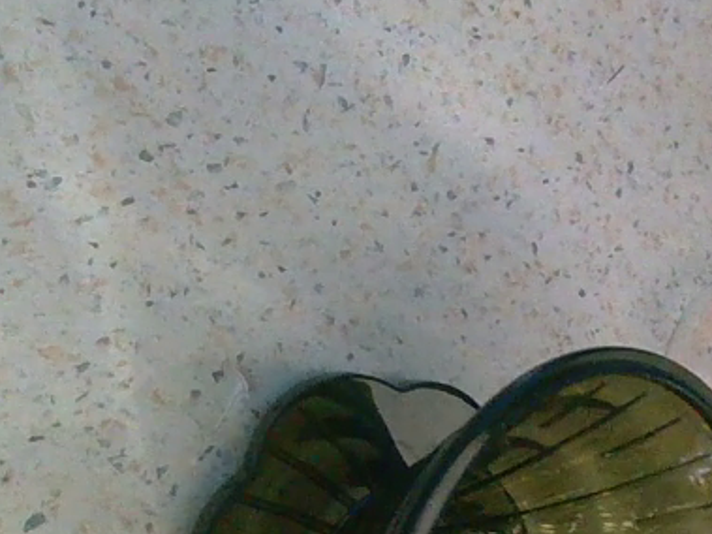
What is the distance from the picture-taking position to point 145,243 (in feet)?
0.546

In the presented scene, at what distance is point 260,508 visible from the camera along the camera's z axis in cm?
16.6

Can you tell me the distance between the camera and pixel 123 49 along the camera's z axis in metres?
0.169

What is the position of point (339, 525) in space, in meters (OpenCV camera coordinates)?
(-0.004, 0.063, 0.175)

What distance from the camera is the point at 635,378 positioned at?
0.129m

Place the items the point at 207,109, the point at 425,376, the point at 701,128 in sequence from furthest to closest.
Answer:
the point at 701,128, the point at 425,376, the point at 207,109

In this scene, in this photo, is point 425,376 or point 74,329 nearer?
point 74,329

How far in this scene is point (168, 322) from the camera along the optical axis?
167 millimetres

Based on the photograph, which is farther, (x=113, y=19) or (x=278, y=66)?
(x=278, y=66)

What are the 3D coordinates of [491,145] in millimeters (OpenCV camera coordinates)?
(41, -36, 225)

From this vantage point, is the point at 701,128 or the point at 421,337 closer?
the point at 421,337

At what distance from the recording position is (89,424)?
0.155m

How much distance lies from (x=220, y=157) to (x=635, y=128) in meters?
0.159

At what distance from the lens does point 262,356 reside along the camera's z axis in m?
0.178

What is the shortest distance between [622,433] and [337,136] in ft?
0.339

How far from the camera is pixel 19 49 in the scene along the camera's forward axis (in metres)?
0.157

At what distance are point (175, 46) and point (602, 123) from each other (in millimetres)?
149

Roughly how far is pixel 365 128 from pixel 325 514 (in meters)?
0.101

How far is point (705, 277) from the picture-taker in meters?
0.279

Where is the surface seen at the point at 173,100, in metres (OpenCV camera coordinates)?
(-0.042, -0.038, 0.173)

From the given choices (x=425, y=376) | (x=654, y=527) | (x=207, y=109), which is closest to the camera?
(x=654, y=527)

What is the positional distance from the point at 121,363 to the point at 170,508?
0.035 m
